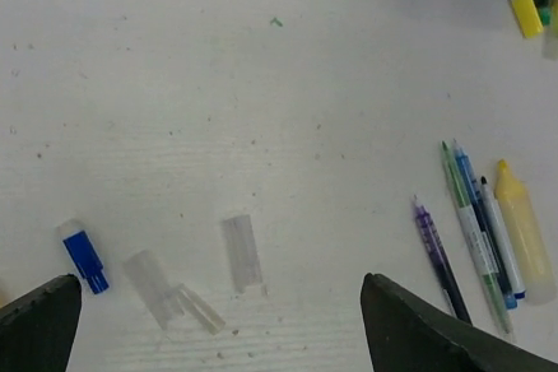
How far left/right must the TCP travel to sit in line with the yellow marker at pixel (511, 194)?
A) left by 19 centimetres
B) right by 19 centimetres
B)
Q: how far are the fingertips from the blue cap at pixel (78, 245)?
A) 13 centimetres
B) 3 centimetres
C) 8 centimetres
D) 5 centimetres
A)
If the gripper were to line up with the yellow cap at pixel (525, 10), would it shift left or right?
A) right
B) left
A)
Is the dark purple pen at pixel (423, 221) less than 9 centimetres away from the gripper tips or not?
A) No
B) Yes
A)
At what distance from the camera does the yellow cap at pixel (525, 10) appear?
A) 36 centimetres
B) 23 centimetres
A)
What distance along the pointing axis separates the jaws from the yellow marker at pixel (511, 194)?
A) 15 centimetres
B) 6 centimetres
C) 9 centimetres
D) 24 centimetres
A)
